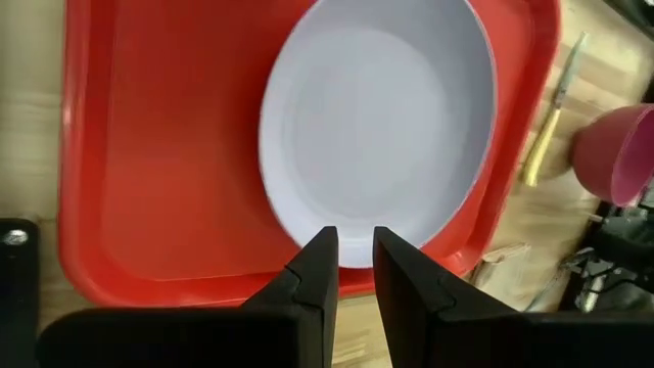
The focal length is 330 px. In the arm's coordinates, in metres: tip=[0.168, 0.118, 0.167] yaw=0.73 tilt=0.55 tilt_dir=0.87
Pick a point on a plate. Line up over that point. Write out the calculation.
Plate: at (378, 112)
Going straight down, the gripper lands at: (224, 159)
Gap right in the picture ≈ 0.141 m
Gap up in the picture ≈ 0.030 m
Picture right, in the arm's axes = (cos(yaw), sin(yaw)) = (cos(0.73), sin(0.73)) = (0.745, 0.667)
Picture up, in the arm's axes = (-sin(yaw), cos(yaw)) = (-0.667, 0.745)
Move = gap right × picture right + gap up × picture up = 0.141 × (0.745, 0.667) + 0.030 × (-0.667, 0.745) = (0.085, 0.116) m
New position = tip + move = (0.168, 0.118) + (0.085, 0.116) = (0.253, 0.234) m
Distance to move = √(0.085² + 0.116²) = 0.144 m
Lined up already (within 0.02 m)? 0.144 ≥ 0.02, so no
